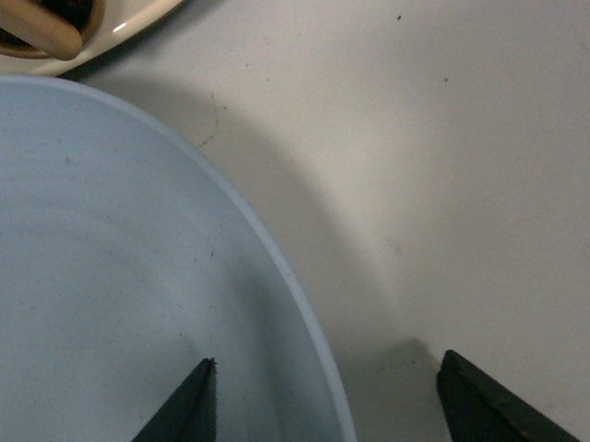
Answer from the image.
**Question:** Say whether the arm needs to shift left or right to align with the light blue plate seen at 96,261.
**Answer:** I'd say left.

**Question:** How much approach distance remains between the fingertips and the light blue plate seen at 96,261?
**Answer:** About 1.4 in.

